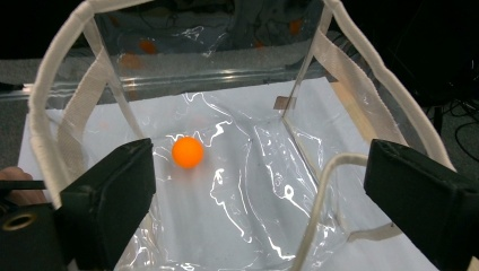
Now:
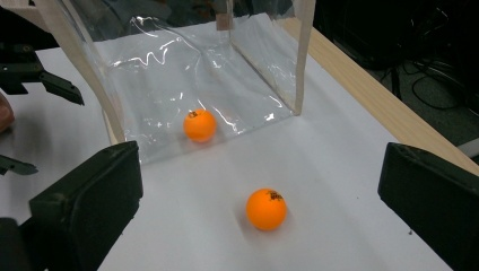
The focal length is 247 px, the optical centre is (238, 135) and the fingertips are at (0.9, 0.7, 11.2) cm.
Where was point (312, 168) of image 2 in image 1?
out of view
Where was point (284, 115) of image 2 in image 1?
[335, 240]
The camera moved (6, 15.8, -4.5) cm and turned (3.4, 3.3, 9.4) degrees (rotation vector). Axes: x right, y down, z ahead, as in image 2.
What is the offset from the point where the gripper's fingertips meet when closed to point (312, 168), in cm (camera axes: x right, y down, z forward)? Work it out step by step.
In image 1: out of view, so can't triangulate
Estimated depth ≈ 29.8 cm
Right of the camera = (x - centre x) * depth / focal length = (312 - 238) * 29.8 / 247 = 8.9 cm
Down from the camera = (y - centre y) * depth / focal length = (168 - 135) * 29.8 / 247 = 4.0 cm
From the fingertips = (right, down, depth) - fingertips = (8.9, 4.0, 29.8) - (0.9, 0.7, 11.2) = (8.0, 3.3, 18.6) cm
If I closed now, would that point be between the fingertips? no
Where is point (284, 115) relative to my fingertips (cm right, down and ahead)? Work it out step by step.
In image 1: (335, 240)
Lens distortion: small
With the camera's turn undone = (335, 240) rotated by (-3.4, -3.3, -9.4) degrees = (338, 239)
Disparity in y = 239 - 115 = 124 px
Pixels from centre = 239 - 135 = 104 px
Depth = (focal length * move down - pixels from centre * move ahead) / disparity = (247 * 15.8 - 104 * (-4.5)) / 124 = (3902.6 - (-468)) / 124 = 4370.6 / 124 = 35.2 cm
Right of the camera = (x - centre x) * depth / focal length = (284 - 238) * 35.2 / 247 = 6.6 cm
Down from the camera = (y - centre y) * depth / focal length = (115 - 135) * 35.2 / 247 = -2.9 cm
From the fingertips = (right, down, depth) - fingertips = (6.6, -2.9, 35.2) - (0.9, 0.7, 11.2) = (5.7, -3.6, 24.0) cm
If I closed now, would that point be between the fingertips? no
